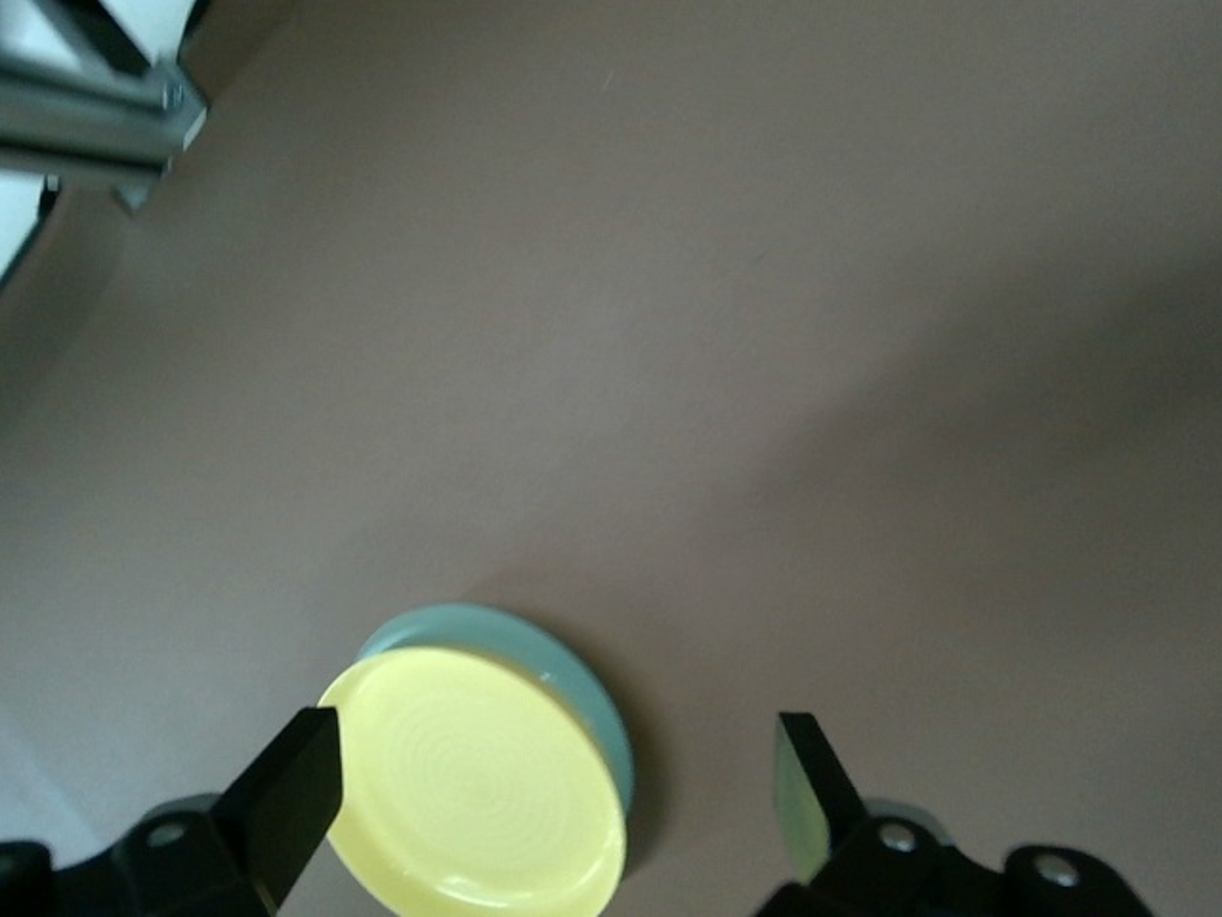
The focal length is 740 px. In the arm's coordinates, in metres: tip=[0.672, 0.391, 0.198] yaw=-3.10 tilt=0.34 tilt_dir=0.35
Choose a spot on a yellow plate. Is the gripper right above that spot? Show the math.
Yellow plate: at (482, 803)
Spot straight below the gripper: (723, 498)
Offset right in the image ~ -0.125 m
Offset up in the image ~ -0.175 m
Image right, in the arm's axes = (cos(yaw), sin(yaw)) = (cos(-3.10), sin(-3.10)) = (-0.999, -0.042)
Image up, in the arm's axes = (-sin(yaw), cos(yaw)) = (0.042, -0.999)
Move = offset right * image right + offset up * image up = -0.125 * (-0.999, -0.042) + (-0.175) * (0.042, -0.999) = (0.118, 0.180) m
New position = tip + move = (0.672, 0.391) + (0.118, 0.180) = (0.790, 0.571) m
Length of the move = sqrt(0.118**2 + 0.180**2) = 0.215 m
Lined up (within 0.02 m)? 0.215 >= 0.02, so no
